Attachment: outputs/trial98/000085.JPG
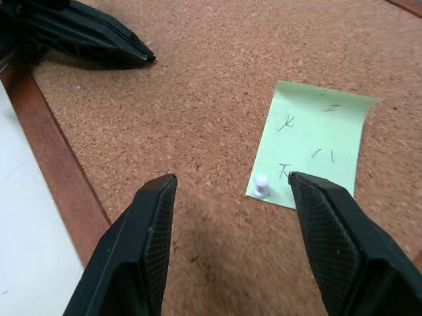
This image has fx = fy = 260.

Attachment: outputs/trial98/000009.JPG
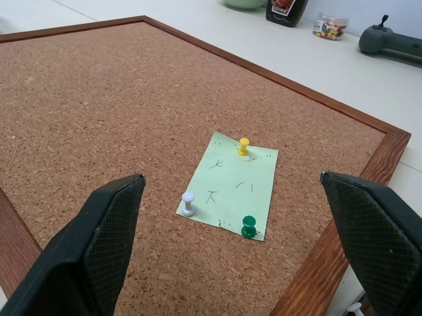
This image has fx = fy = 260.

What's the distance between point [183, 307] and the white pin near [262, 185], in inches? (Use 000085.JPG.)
Close to 2.4 inches.
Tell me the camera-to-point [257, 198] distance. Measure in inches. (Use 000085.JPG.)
I'd estimate 4.9 inches.
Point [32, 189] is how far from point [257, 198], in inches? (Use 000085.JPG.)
Estimated: 4.6 inches.
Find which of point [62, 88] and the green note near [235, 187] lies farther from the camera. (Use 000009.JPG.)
Point [62, 88].
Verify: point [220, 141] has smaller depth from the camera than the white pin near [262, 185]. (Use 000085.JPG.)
No.
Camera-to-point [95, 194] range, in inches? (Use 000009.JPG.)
Roughly 3.0 inches.
